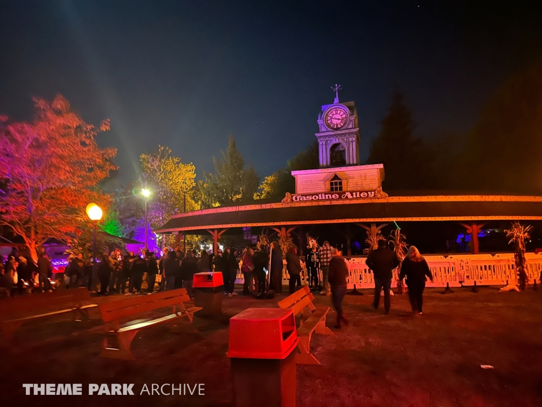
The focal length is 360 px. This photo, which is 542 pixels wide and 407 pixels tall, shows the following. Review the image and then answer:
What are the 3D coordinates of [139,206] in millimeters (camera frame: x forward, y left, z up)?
(47406, 17332, -453)

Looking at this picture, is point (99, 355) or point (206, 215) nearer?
point (99, 355)

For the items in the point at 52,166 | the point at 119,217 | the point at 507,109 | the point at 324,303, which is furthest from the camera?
the point at 119,217

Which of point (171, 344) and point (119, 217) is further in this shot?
point (119, 217)

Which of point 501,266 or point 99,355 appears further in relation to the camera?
point 501,266

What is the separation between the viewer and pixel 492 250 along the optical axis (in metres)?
28.1

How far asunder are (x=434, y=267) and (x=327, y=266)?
4311 millimetres

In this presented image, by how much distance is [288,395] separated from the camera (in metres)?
3.26

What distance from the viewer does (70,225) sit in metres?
18.4

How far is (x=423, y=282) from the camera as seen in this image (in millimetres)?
8055

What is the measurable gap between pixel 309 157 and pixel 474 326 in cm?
4476

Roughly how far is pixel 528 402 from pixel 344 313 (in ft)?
16.3

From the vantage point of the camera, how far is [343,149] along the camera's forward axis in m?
30.4

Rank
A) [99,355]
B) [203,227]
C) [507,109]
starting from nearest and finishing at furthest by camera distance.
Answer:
[99,355], [203,227], [507,109]

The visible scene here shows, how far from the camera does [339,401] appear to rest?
13.0 ft

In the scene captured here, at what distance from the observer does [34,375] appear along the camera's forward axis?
4840 mm

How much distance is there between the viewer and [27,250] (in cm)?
1881

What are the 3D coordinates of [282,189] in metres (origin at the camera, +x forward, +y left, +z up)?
(50.09, -1.58, 1.88)

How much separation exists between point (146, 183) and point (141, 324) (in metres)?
39.5

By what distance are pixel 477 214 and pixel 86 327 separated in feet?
61.2

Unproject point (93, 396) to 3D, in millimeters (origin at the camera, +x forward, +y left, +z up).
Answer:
(4258, 2095, -2277)

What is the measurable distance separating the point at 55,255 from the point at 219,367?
2928cm

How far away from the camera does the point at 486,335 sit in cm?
645
